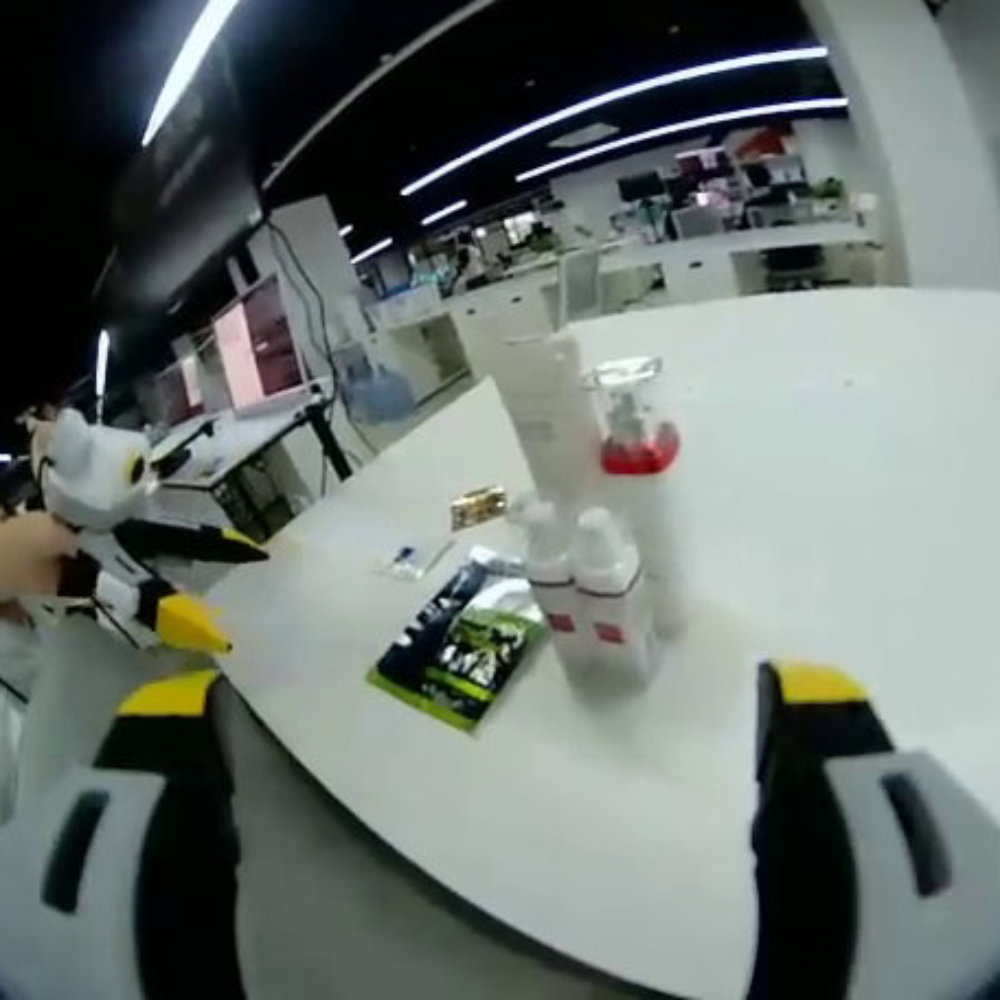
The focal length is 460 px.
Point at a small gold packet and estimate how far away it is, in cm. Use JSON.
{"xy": [483, 505], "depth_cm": 49.9}
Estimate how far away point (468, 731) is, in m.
0.25
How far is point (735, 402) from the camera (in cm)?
49.4
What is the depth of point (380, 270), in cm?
506.5
